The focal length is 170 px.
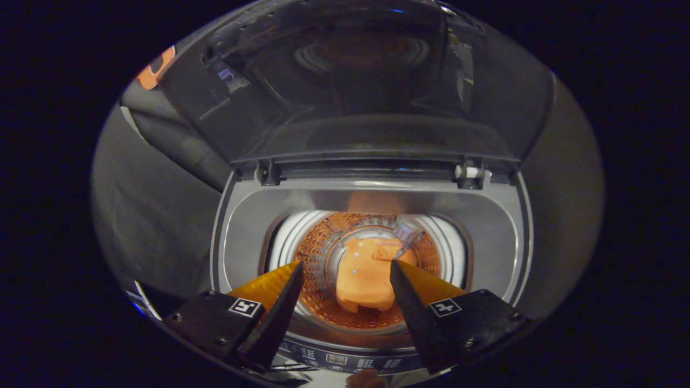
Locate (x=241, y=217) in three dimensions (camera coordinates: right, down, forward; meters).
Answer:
(-0.146, 0.034, 0.200)

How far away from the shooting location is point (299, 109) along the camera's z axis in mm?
125

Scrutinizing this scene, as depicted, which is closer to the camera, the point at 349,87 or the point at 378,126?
the point at 349,87

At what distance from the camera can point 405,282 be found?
0.11 metres

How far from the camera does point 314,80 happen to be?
0.10m

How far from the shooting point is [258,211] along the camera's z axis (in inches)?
8.46

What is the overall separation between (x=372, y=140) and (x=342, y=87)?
6.6cm

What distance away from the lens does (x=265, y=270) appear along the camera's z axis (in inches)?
8.35

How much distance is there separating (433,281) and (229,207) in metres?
0.24

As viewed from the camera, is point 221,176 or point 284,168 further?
point 221,176

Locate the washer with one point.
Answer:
(372, 196)

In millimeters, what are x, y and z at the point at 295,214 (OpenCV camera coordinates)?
(-78, 31, 240)

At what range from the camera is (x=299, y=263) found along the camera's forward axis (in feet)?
0.46

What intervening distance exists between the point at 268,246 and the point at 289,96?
0.740 ft

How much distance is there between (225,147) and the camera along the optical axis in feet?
0.53

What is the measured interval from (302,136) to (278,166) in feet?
0.17

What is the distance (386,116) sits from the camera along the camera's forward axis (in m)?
0.13

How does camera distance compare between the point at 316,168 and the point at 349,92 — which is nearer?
the point at 349,92
